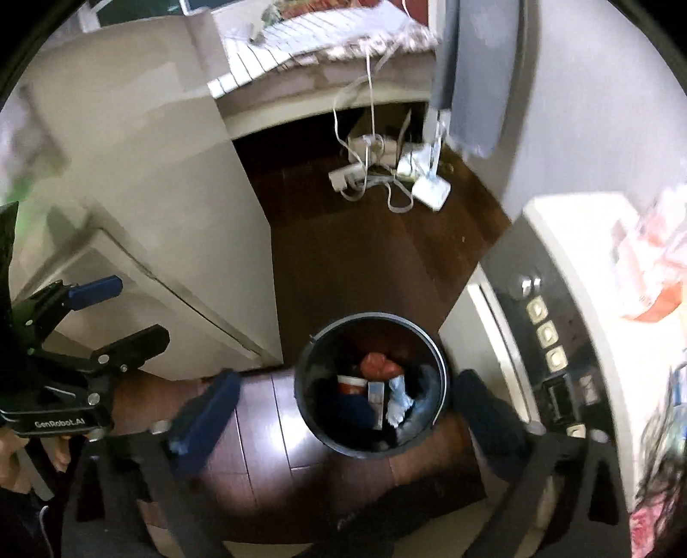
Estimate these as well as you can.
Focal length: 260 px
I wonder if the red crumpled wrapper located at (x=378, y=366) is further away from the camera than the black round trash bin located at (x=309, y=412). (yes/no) yes
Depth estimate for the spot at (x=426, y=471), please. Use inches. about 20.0 inches
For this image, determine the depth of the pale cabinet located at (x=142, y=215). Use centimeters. about 21.4 centimeters
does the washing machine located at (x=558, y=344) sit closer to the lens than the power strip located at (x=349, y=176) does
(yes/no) yes
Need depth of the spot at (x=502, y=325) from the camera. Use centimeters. about 33.5 centimeters
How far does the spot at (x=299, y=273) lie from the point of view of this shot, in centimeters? about 78.0 centimeters
